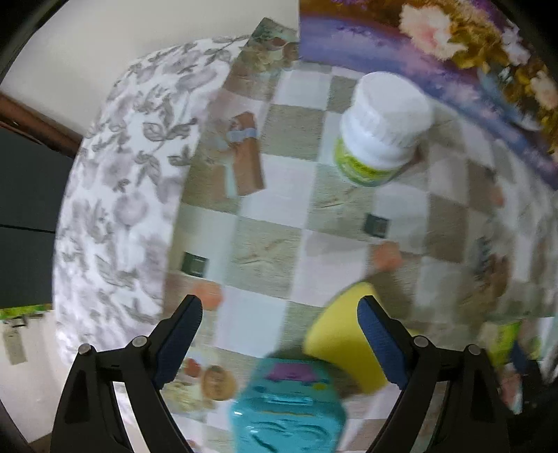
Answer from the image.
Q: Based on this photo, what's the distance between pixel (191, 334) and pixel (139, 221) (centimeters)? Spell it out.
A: Nineteen centimetres.
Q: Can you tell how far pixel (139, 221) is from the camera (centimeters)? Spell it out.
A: Twenty-two centimetres.
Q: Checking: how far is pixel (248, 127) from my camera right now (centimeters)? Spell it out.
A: Twenty centimetres.
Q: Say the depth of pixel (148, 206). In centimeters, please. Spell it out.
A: Twenty-two centimetres.
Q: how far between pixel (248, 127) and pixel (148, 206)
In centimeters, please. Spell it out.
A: Fifteen centimetres.
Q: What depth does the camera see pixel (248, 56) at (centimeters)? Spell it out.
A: Nineteen centimetres.
